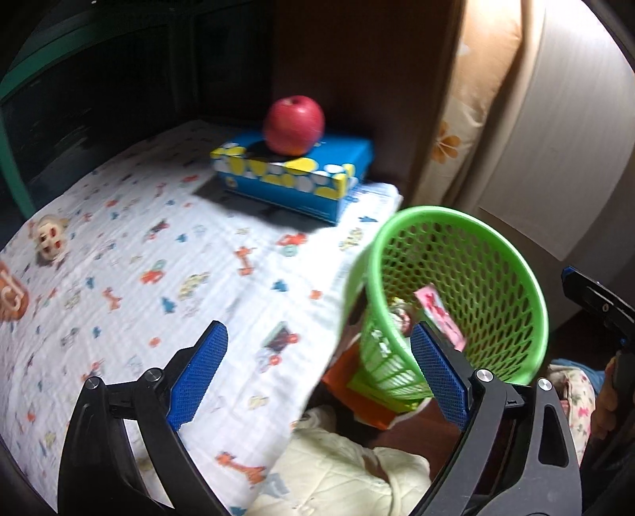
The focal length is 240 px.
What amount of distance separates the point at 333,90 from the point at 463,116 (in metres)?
0.39

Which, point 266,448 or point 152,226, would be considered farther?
point 152,226

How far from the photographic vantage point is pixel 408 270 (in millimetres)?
393

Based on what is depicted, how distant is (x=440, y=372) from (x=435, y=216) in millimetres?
291

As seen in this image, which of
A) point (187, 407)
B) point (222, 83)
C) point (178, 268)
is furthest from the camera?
point (222, 83)

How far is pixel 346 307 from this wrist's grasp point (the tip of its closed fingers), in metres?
0.14

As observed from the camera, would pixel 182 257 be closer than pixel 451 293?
Yes

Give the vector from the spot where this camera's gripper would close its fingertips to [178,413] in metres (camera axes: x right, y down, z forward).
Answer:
(-0.046, 0.017, -0.073)

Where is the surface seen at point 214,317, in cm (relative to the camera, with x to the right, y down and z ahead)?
(-12.1, 7.0, 25.7)

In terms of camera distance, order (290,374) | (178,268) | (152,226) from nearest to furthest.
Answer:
1. (290,374)
2. (178,268)
3. (152,226)

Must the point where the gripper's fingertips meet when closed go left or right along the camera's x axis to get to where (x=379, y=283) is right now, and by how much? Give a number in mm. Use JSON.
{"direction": "right", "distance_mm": 58}

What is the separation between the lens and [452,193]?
81.4 cm

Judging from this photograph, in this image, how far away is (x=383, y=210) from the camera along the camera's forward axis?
372 millimetres

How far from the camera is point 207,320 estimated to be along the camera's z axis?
10.00 inches

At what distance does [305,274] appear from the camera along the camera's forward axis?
0.974 feet

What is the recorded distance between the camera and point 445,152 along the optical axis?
0.59 metres

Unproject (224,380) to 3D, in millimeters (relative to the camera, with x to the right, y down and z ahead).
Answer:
(-96, 125, 210)

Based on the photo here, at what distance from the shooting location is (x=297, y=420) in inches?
7.56

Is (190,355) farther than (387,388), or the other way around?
(387,388)

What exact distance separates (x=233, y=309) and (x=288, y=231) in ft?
0.45

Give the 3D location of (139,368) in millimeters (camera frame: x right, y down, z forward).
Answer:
(-208, 129, 203)

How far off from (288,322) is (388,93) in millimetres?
361

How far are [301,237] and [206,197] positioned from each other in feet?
0.67

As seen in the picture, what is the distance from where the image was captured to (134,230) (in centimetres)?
33.8

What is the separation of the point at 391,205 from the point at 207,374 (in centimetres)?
36.2

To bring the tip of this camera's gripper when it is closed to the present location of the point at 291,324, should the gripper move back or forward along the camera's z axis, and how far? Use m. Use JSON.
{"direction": "forward", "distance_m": 0.125}

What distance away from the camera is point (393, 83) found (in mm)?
297
